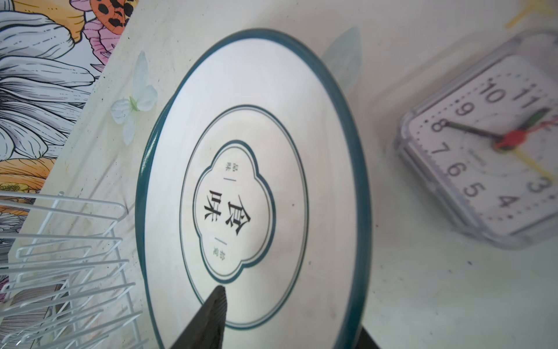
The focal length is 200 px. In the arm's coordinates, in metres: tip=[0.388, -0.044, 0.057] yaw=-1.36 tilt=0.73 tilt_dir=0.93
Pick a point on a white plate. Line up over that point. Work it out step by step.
White plate: pixel (254, 220)
Where the gripper would land: (292, 278)
Error right in the picture ≈ -0.029 m
Error up in the picture ≈ 0.030 m
Picture right, in the arm's axes = (cos(yaw), sin(yaw)) = (cos(-1.36), sin(-1.36)) = (0.209, -0.978)
Picture up, in the arm's axes = (-sin(yaw), cos(yaw)) = (0.978, 0.209)
Move = error right × picture right + error up × picture up = -0.029 × (0.209, -0.978) + 0.030 × (0.978, 0.209) = (0.023, 0.035) m
Goal = tip + move = (0.388, -0.044) + (0.023, 0.035) = (0.411, -0.009) m
Length of the move = √(0.023² + 0.035²) = 0.042 m
Lined up before moving (within 0.02 m)? 0.042 ≥ 0.02, so no
